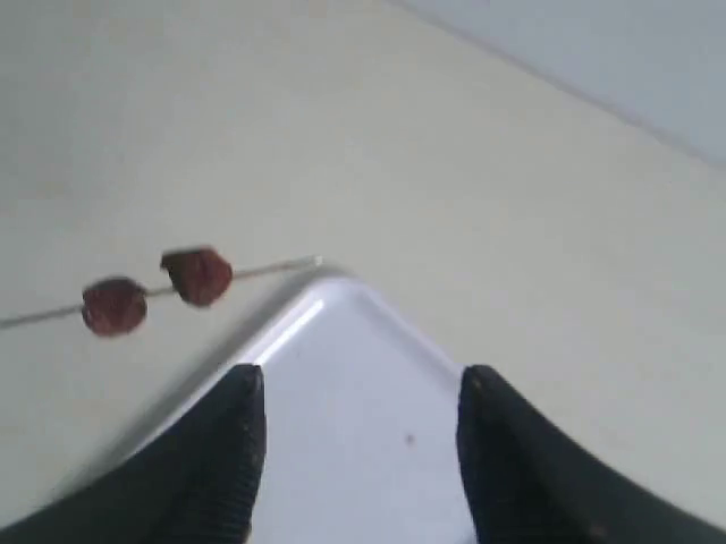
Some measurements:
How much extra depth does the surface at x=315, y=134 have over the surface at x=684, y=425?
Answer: The gap is 7.8 centimetres.
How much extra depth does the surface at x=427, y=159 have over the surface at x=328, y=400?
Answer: The gap is 5.2 centimetres.
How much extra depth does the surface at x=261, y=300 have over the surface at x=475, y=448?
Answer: The gap is 26.5 centimetres.
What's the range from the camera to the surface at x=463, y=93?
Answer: Close to 41.4 centimetres.
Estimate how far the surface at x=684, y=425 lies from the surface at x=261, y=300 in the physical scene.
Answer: Around 26.7 centimetres.
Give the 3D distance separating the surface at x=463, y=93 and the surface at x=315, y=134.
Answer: Around 11.3 centimetres, point to point.
